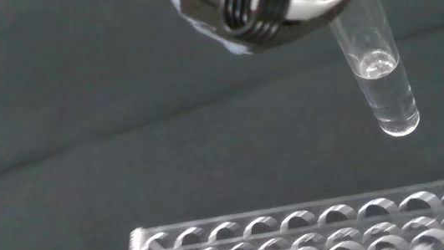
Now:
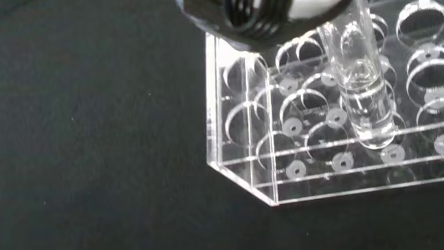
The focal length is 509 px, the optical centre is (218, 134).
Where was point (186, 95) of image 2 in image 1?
out of view
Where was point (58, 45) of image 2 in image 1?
[22, 215]
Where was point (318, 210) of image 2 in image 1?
out of view
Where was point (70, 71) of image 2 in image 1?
[28, 238]
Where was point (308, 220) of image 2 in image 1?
out of view
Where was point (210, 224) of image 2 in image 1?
out of view
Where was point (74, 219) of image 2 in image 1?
out of view
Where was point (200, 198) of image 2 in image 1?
out of view
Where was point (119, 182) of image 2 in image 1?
out of view
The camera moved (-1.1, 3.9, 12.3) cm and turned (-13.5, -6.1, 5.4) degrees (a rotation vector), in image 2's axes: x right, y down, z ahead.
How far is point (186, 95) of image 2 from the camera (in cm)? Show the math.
Match in image 1: out of view, so can't triangulate
Estimated depth ≈ 31.2 cm
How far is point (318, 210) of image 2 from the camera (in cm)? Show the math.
Match in image 1: out of view, so can't triangulate
Estimated depth ≈ 25.2 cm
